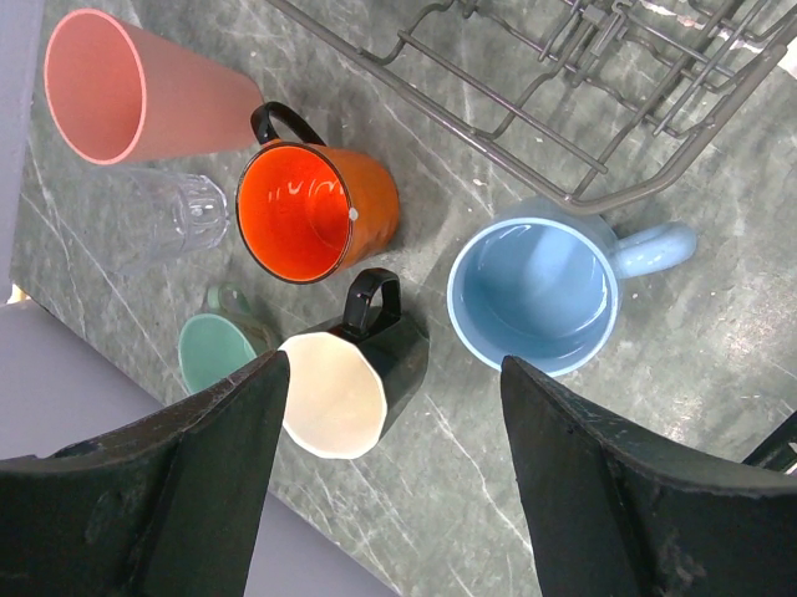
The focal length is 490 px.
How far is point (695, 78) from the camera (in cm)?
27.9
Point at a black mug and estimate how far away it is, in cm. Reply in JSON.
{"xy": [358, 366], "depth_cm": 28.5}
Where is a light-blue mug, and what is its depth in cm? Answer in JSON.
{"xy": [536, 282], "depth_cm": 33.7}
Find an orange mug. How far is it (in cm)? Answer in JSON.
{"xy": [316, 204], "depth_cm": 38.8}
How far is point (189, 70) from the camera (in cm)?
31.5
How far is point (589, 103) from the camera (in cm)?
30.4
